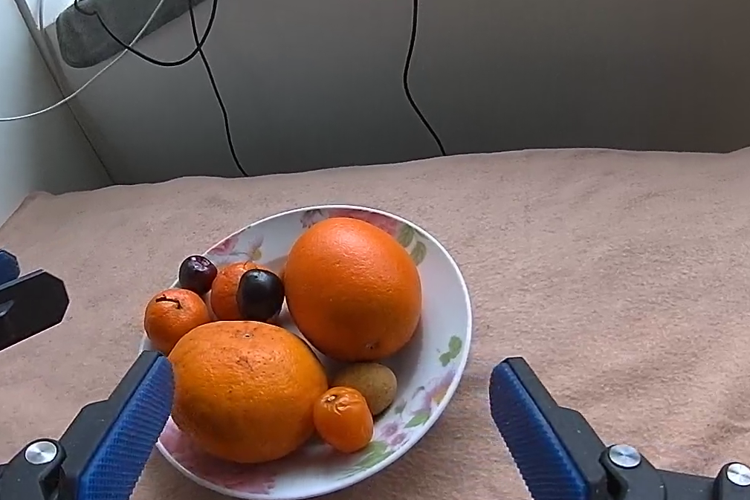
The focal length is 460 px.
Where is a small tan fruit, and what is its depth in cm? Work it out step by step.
Location: (372, 380)
Endpoints: (345, 366), (393, 399)
Apparent span = sqrt((393 - 345)**2 + (399 - 366)**2) = 58 px
Real span ~ 2.6 cm
Distance = focal length * real span / apparent span = 460 * 2.6 / 58 = 20.6 cm
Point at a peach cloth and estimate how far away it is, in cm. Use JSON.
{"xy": [679, 296], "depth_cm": 20.0}
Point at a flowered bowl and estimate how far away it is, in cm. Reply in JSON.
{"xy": [430, 363], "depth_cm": 20.0}
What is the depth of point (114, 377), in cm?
27.0
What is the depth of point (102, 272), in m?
0.354
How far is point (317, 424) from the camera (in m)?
0.174
